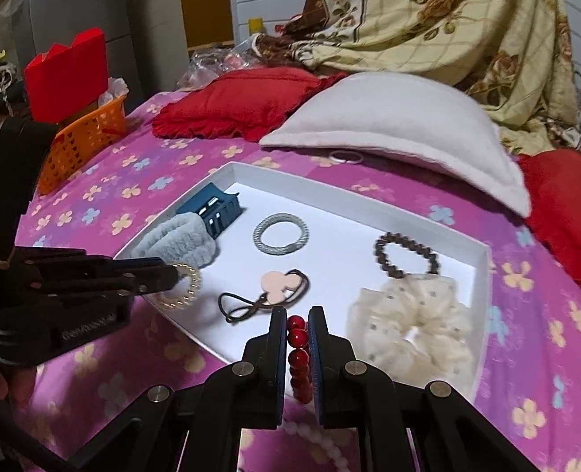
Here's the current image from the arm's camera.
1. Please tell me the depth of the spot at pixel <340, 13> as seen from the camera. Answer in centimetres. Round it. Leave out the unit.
73
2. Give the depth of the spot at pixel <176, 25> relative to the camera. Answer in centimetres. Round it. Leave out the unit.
108
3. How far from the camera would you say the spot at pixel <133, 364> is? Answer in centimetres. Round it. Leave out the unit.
19
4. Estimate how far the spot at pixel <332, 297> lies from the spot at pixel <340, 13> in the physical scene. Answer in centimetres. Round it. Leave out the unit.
99
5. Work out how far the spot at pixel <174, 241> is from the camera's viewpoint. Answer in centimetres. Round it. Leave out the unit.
24
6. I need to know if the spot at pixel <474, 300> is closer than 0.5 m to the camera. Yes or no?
Yes.
